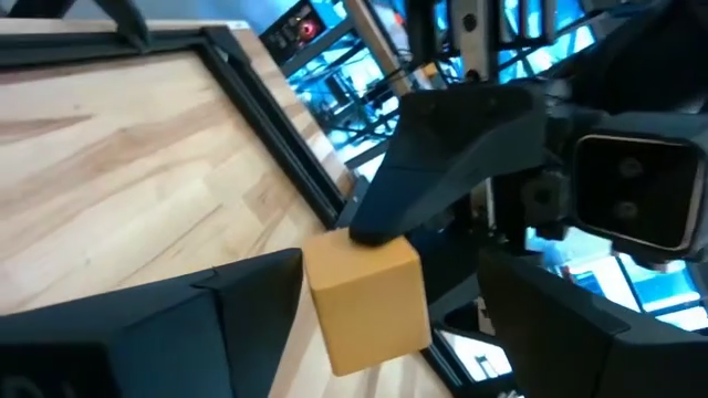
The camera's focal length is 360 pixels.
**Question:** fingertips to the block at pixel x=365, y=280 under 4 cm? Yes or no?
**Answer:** yes

